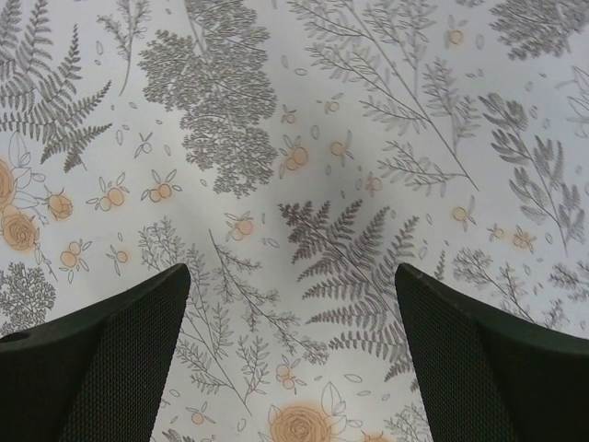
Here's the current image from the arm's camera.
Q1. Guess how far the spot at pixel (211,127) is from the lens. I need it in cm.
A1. Approx. 23.9 centimeters.

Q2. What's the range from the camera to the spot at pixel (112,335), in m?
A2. Approx. 0.087 meters.

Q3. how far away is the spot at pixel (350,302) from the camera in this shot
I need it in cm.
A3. Approx. 24.4 centimeters.

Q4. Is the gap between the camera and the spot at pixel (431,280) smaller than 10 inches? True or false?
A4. True.

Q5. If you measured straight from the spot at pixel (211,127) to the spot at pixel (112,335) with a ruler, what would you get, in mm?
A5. Approx. 177 millimeters.

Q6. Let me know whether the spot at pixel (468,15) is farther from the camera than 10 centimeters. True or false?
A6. True.

